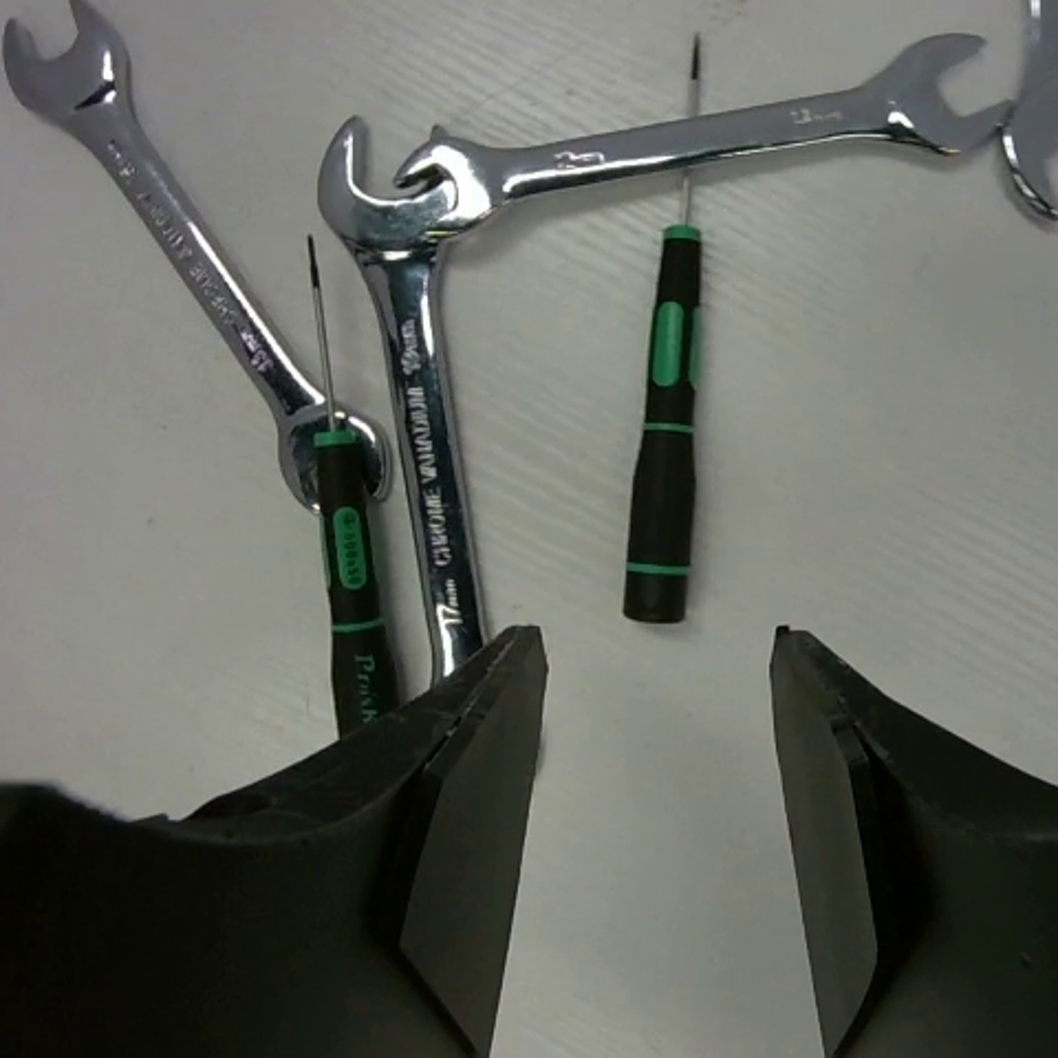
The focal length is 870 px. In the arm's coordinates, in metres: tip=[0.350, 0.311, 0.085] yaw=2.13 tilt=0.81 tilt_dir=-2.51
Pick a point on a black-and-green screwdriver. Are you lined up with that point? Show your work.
Black-and-green screwdriver: at (664, 483)
Where the gripper would land if lowered straight down: (676, 597)
Gap right in the image ≈ -0.003 m
Gap up in the image ≈ 0.028 m
Image right, in the arm's axes = (cos(yaw), sin(yaw)) = (cos(2.13), sin(2.13)) = (-0.531, 0.848)
Image up, in the arm's axes = (-sin(yaw), cos(yaw)) = (-0.848, -0.531)
Move = gap right * image right + gap up * image up = -0.003 * (-0.531, 0.848) + 0.028 * (-0.848, -0.531) = (-0.022, -0.017) m
New position = tip + move = (0.350, 0.311) + (-0.022, -0.017) = (0.328, 0.294) m
Length of the move = sqrt((-0.022)^2 + (-0.017)^2) = 0.028 m
Lined up (within 0.02 m)? 0.028 >= 0.02, so no
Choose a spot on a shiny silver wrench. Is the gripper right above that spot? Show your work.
Shiny silver wrench: at (898, 109)
Where the gripper would land if lowered straight down: (676, 597)
Gap right in the image ≈ 0.055 m
Gap up in the image ≈ 0.119 m
Image right, in the arm's axes = (cos(yaw), sin(yaw)) = (cos(2.13), sin(2.13)) = (-0.531, 0.848)
Image up, in the arm's axes = (-sin(yaw), cos(yaw)) = (-0.848, -0.531)
Move = gap right * image right + gap up * image up = 0.055 * (-0.531, 0.848) + 0.119 * (-0.848, -0.531) = (-0.130, -0.017) m
New position = tip + move = (0.350, 0.311) + (-0.130, -0.017) = (0.220, 0.294) m
Length of the move = sqrt((-0.130)^2 + (-0.017)^2) = 0.131 m
Lined up (within 0.02 m)? 0.131 >= 0.02, so no
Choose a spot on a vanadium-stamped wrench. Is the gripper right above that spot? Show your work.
Vanadium-stamped wrench: at (80, 89)
Where the gripper would land if lowered straight down: (676, 597)
Gap right in the image ≈ -0.157 m
Gap up in the image ≈ 0.132 m
Image right, in the arm's axes = (cos(yaw), sin(yaw)) = (cos(2.13), sin(2.13)) = (-0.531, 0.848)
Image up, in the arm's axes = (-sin(yaw), cos(yaw)) = (-0.848, -0.531)
Move = gap right * image right + gap up * image up = -0.157 * (-0.531, 0.848) + 0.132 * (-0.848, -0.531) = (-0.029, -0.203) m
New position = tip + move = (0.350, 0.311) + (-0.029, -0.203) = (0.321, 0.108) m
Length of the move = sqrt((-0.029)^2 + (-0.203)^2) = 0.205 m
Lined up (within 0.02 m)? 0.205 >= 0.02, so no
